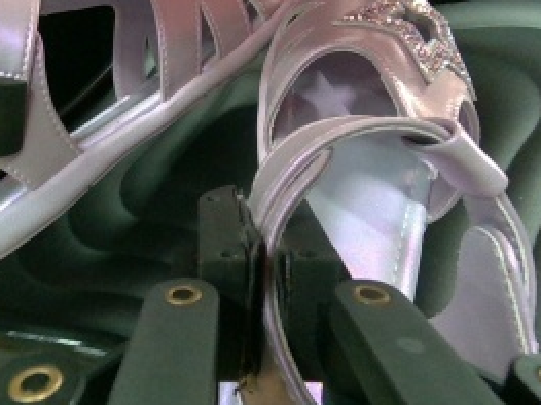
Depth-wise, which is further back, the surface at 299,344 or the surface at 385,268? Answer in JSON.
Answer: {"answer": "surface at 385,268"}
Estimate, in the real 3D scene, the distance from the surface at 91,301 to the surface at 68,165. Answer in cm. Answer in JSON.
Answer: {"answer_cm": 6.9}
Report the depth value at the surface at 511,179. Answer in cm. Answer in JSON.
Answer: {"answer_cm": 19.3}
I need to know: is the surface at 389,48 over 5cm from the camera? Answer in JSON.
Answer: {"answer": true}
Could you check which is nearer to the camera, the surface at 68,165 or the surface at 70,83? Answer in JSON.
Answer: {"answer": "surface at 68,165"}
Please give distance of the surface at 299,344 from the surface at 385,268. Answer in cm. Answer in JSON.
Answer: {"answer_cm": 4.4}
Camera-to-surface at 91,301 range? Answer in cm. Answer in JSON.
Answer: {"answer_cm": 18.3}
